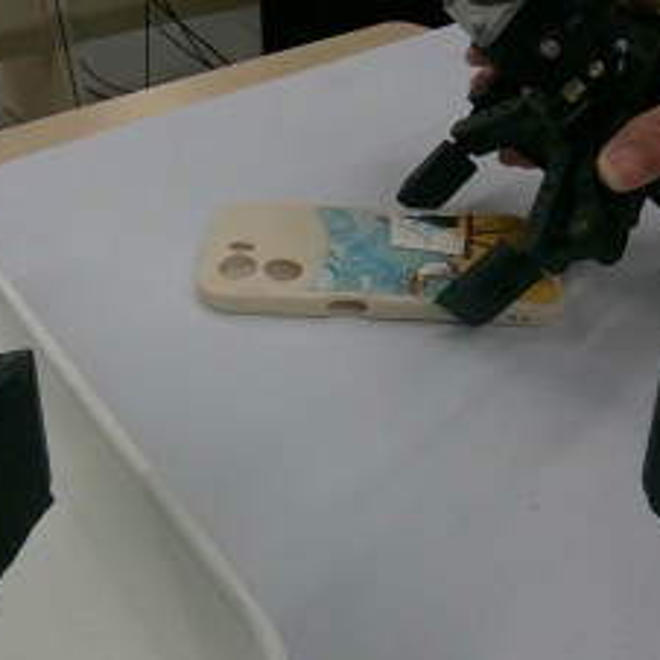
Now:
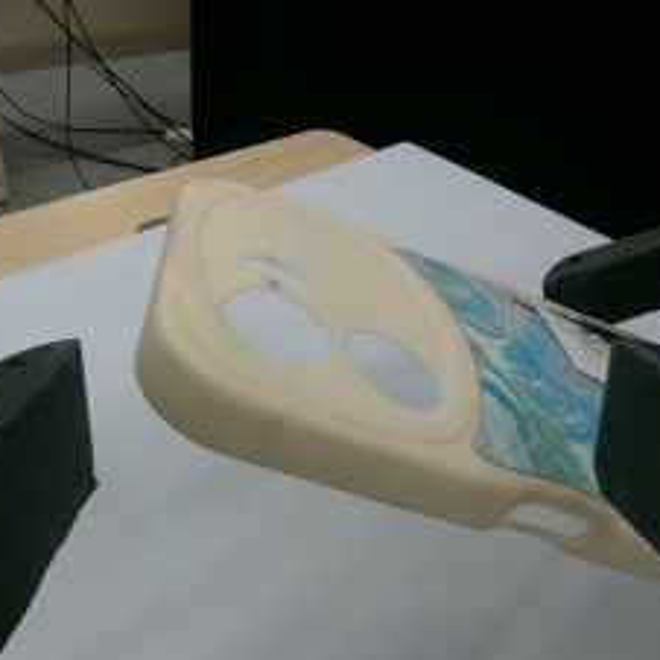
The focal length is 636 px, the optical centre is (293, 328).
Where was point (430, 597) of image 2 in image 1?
hidden
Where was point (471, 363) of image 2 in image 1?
moved
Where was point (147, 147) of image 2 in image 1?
hidden
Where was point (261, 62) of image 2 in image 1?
[328, 1]
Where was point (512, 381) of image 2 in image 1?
moved
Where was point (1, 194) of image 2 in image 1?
hidden
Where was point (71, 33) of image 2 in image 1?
out of view
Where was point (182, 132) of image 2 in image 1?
hidden
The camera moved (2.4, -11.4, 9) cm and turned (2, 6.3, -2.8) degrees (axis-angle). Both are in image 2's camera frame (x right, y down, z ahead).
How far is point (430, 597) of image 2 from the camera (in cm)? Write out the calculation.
Same point in image 1: hidden, so can't triangulate
Depth by eye ≈ 24.1 cm
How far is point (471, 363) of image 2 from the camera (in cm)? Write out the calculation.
Same point in image 1: it moved, so can't triangulate
Depth by eye ≈ 12.0 cm
